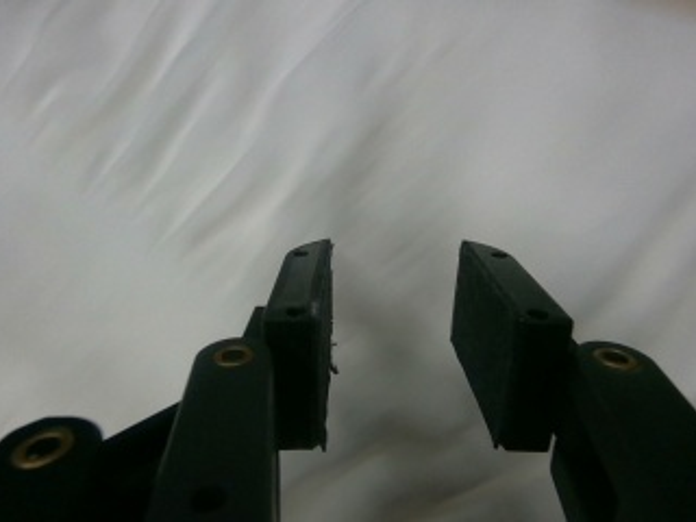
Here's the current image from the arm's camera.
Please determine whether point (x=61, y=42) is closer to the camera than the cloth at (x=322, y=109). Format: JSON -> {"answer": false}
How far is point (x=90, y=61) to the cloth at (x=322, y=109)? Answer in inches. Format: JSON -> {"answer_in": 5.8}
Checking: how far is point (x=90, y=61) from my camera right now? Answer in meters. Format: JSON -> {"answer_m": 0.258}
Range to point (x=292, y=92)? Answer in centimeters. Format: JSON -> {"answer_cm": 21.6}
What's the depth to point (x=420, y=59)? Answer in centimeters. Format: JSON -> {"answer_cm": 21.2}
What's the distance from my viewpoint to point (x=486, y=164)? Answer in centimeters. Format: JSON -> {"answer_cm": 17.7}
